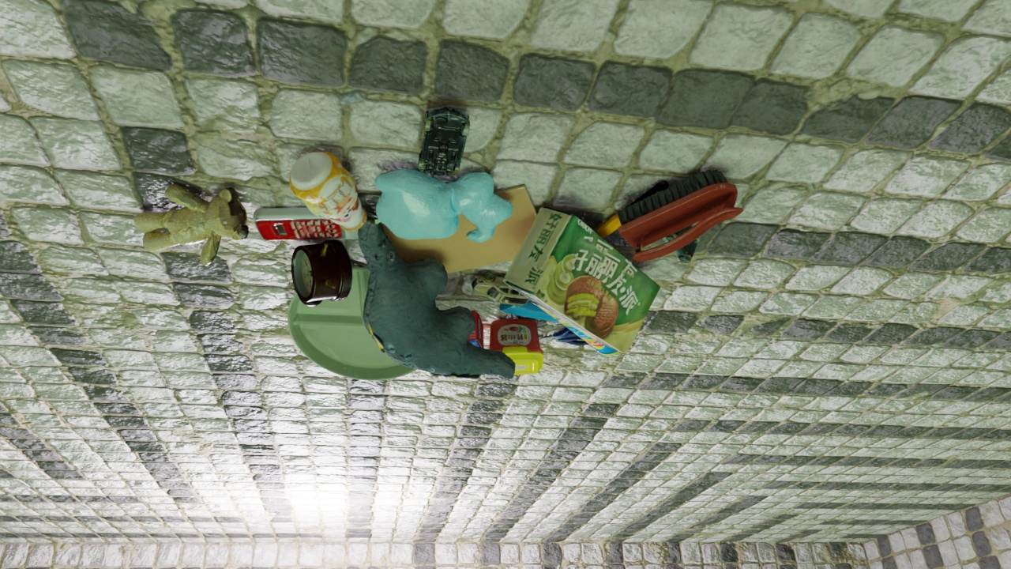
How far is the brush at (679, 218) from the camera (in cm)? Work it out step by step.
Edge pixels: (626, 242), (735, 185)
Real size parallel to the image plane ≈ 15.0 cm
Apparent size = √((735 - 626)² + (242 - 185)²) = 123 px
Focal length ≈ 720 px
Distance = focal length · real size / apparent size = 720 · 15.0 / 123 = 87.8 cm
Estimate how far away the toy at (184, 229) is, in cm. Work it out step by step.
Edge pixels: (134, 224), (247, 224)
Real size parallel to the image plane ≈ 13.8 cm
Apparent size = 247 - 134 = 113 px
Distance = focal length · real size / apparent size = 720 · 13.8 / 113 = 87.9 cm
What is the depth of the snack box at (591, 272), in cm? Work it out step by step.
Edge pixels: (525, 237), (642, 324)
Real size parallel to the image plane ≈ 19.7 cm
Apparent size = √((642 - 525)² + (324 - 237)²) = 146 px
Distance = focal length · real size / apparent size = 720 · 19.7 / 146 = 97.2 cm
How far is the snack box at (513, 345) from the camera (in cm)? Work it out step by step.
Edge pixels: (516, 318), (516, 375)
Real size parallel to the image plane ≈ 9.4 cm
Apparent size = 375 - 318 = 57 px
Distance = focal length · real size / apparent size = 720 · 9.4 / 57 = 118.7 cm
